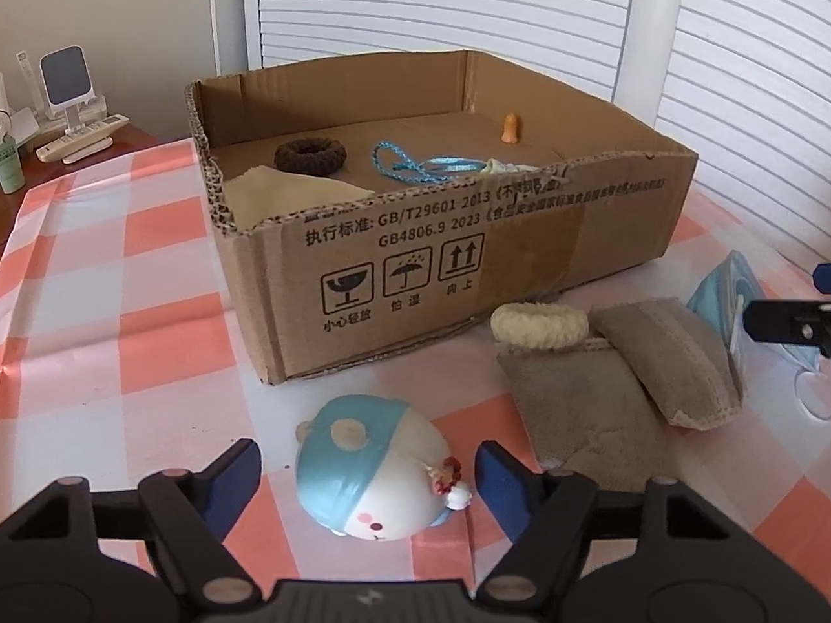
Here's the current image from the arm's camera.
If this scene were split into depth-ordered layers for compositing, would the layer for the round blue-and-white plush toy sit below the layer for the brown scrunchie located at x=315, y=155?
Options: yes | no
no

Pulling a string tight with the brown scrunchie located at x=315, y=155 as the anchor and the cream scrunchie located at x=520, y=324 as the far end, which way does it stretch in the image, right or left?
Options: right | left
right

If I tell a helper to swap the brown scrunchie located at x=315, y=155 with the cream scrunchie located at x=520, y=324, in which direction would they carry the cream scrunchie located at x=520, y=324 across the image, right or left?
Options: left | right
left

